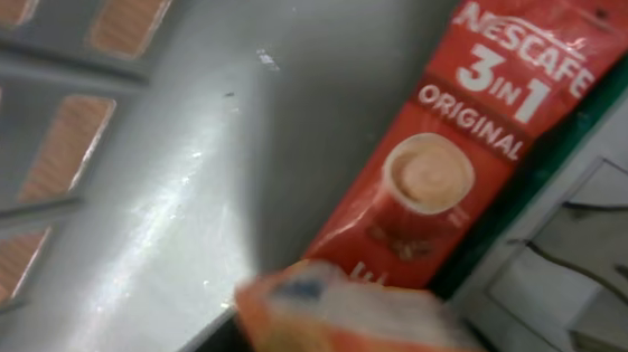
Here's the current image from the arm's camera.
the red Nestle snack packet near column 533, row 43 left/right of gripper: Right.
